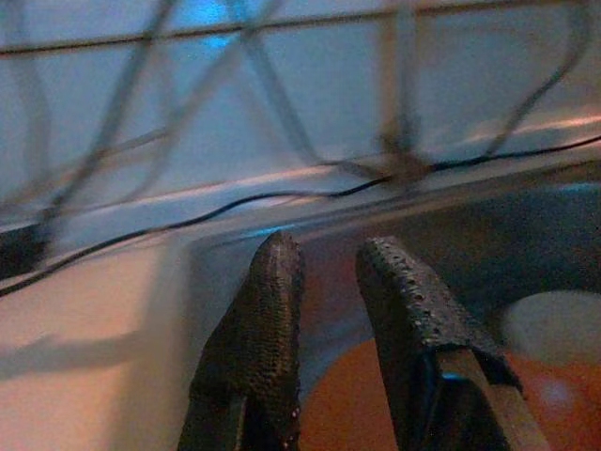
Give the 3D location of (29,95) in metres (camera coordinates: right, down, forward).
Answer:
(-0.256, -0.125, 0.351)

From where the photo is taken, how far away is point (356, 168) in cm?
46.4

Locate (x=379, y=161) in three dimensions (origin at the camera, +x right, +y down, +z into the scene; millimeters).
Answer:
(93, -83, 464)

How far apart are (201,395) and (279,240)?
4.4 cm

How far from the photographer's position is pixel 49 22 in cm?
33.4

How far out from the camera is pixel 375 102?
44.6 centimetres

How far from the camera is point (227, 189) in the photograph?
17.50 inches

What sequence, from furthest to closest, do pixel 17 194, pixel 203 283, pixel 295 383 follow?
1. pixel 17 194
2. pixel 203 283
3. pixel 295 383

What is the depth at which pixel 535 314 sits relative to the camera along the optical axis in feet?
1.395

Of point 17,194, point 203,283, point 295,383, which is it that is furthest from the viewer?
point 17,194

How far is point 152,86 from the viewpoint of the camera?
37.7 cm

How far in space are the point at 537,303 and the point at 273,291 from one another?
0.462 m

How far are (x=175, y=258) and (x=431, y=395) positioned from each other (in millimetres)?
337

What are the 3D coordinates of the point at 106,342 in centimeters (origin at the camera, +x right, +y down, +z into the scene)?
(-13.7, 7.8, 26.2)

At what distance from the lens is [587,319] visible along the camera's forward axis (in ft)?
1.348

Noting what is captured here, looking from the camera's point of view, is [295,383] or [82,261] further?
[82,261]

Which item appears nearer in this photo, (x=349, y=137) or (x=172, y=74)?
(x=172, y=74)

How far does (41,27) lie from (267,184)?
257 millimetres

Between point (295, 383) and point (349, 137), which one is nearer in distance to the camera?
point (295, 383)

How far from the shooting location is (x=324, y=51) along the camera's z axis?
0.410 metres

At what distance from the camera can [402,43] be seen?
16.64 inches

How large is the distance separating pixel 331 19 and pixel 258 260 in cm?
38.2

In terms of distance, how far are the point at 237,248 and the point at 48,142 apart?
21.3 centimetres
